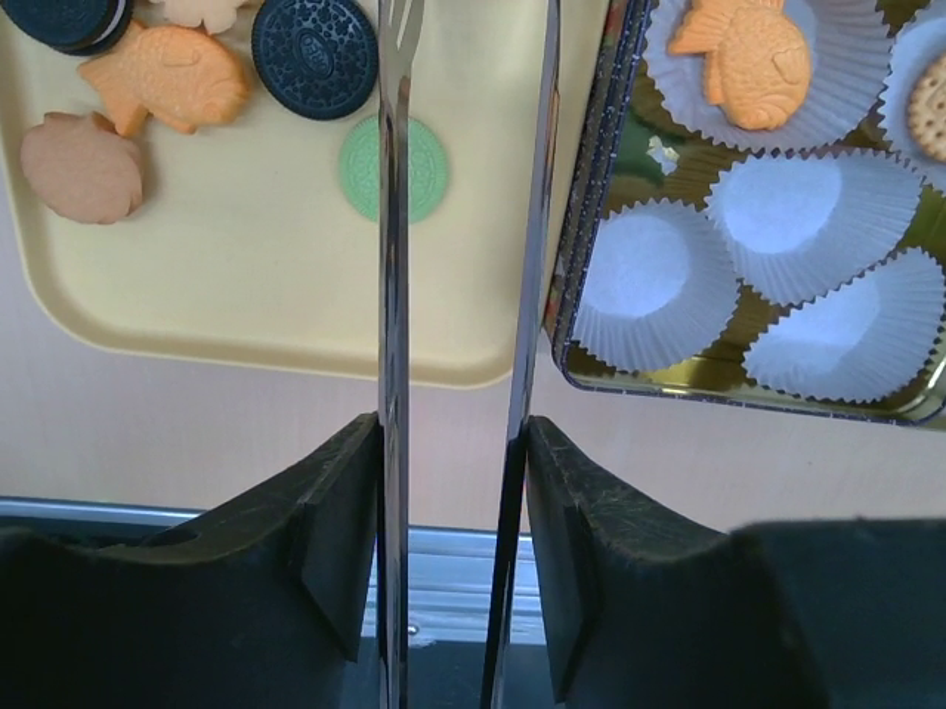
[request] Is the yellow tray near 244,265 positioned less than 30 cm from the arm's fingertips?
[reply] yes
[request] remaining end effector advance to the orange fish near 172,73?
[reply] 12.8 cm
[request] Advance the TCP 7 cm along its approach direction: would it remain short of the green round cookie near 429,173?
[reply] yes
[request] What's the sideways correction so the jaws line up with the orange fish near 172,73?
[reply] 10.3 cm to the left
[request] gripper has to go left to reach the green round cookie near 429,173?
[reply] yes
